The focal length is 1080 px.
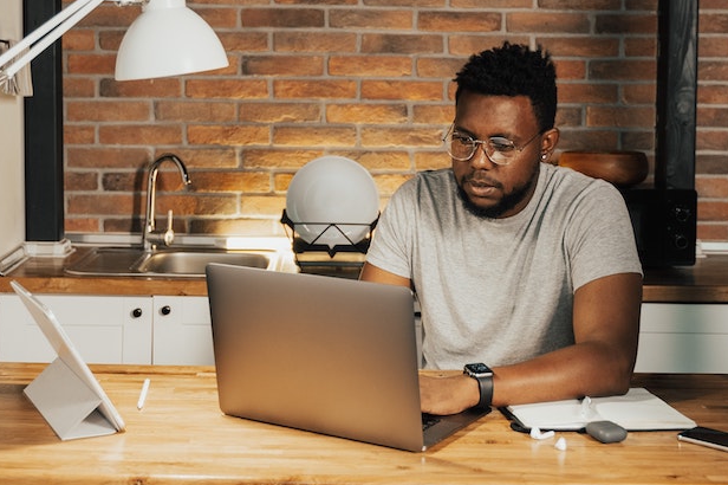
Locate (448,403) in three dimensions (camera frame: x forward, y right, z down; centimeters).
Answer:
(183, 14, 27)

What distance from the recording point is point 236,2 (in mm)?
3634

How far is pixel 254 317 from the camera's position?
69.4 inches

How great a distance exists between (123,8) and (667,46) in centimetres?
181

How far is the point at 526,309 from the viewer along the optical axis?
2287mm

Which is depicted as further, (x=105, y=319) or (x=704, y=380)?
(x=105, y=319)

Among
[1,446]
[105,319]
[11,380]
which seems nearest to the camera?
[1,446]

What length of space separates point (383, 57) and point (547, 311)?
63.7 inches

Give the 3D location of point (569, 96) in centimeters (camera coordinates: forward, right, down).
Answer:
(370, 70, -50)

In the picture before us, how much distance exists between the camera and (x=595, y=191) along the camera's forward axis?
89.7 inches

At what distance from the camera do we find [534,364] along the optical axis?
6.36 ft

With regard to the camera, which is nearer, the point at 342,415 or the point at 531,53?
the point at 342,415

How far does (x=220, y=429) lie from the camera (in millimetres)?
1789

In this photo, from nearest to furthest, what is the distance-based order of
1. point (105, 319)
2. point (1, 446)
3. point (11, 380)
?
point (1, 446), point (11, 380), point (105, 319)

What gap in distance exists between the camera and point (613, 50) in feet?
12.1

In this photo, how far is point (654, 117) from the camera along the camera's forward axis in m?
3.71

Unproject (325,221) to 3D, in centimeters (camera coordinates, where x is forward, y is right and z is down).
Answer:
(331, -12, -6)

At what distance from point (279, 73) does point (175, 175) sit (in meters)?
0.50

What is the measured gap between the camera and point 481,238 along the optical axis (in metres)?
2.35

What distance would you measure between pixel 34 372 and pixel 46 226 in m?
1.48

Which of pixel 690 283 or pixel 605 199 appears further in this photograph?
pixel 690 283

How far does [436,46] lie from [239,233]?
3.05ft

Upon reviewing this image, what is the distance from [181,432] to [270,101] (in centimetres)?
207
